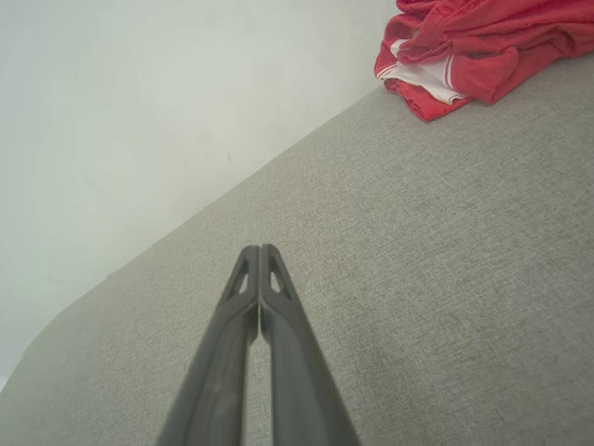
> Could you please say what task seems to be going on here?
The gripper seems to be getting ready to handle the crumpled red cloth, though it isn't holding anything yet.
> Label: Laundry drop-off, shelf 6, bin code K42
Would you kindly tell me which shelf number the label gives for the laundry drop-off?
The label gives shelf 6.
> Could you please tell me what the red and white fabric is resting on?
A grey fabric-covered surface.
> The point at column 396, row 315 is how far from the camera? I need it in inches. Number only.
7.0
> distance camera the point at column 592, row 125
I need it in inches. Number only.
7.7
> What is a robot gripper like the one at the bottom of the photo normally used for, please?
It is normally used for grasping and holding objects.
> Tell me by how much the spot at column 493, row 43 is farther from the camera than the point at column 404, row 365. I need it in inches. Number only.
3.4
